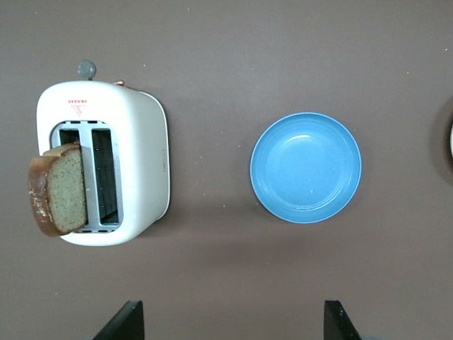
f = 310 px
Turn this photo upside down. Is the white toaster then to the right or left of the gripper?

Right

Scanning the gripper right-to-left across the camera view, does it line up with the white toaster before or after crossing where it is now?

After

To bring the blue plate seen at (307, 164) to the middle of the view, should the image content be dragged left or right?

Left

